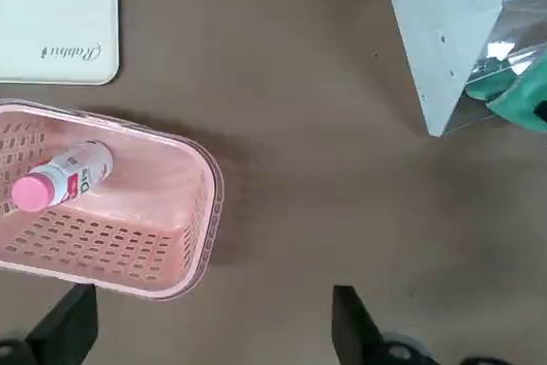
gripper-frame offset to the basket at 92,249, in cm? 19.5 centimeters to the left, 11.7 centimeters down, 36.8 centimeters forward.
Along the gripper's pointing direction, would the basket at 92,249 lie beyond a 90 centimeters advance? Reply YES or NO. NO
